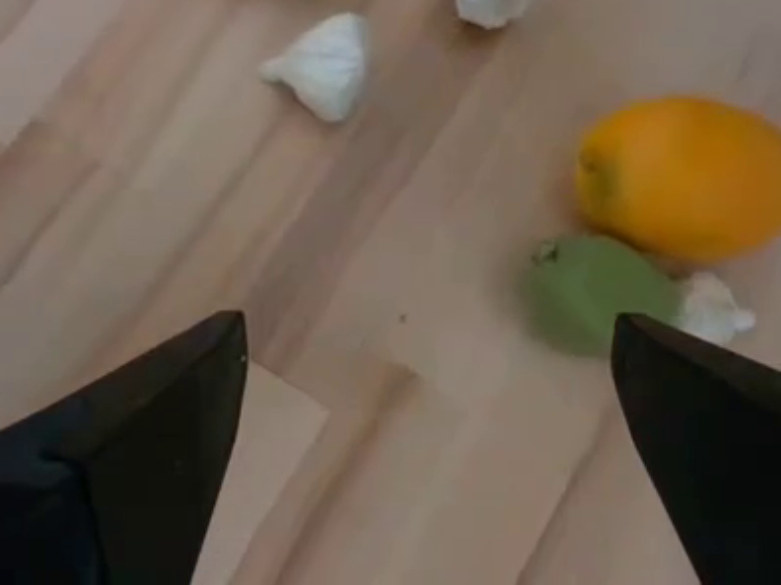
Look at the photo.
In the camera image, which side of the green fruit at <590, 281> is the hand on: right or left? left
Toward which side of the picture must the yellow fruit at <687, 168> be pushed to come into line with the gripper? left
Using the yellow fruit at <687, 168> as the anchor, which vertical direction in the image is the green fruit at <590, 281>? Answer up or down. down
